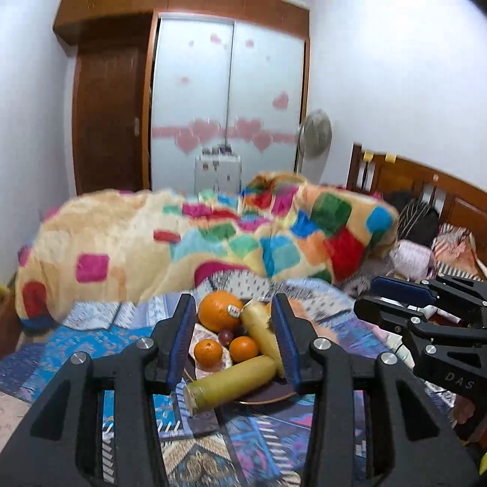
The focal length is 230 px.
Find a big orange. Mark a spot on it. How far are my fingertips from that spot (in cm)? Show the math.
Where the fingertips would meet: pixel (234, 301), depth ≈ 13.1 cm
Big orange: pixel (221, 311), depth ≈ 29.5 cm
Ahead = object depth − fingertip depth = 29.5 − 13.1 = 16.4 cm
Right of the fingertips ≈ -1.7 cm
Down from the fingertips ≈ 5.8 cm
Total distance = √(ahead² + right² + down²) = √(16.4² + (-1.7)² + 5.8²) = 17.5 cm
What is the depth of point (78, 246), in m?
0.520
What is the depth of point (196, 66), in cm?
155.4
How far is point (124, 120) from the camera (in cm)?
202.7
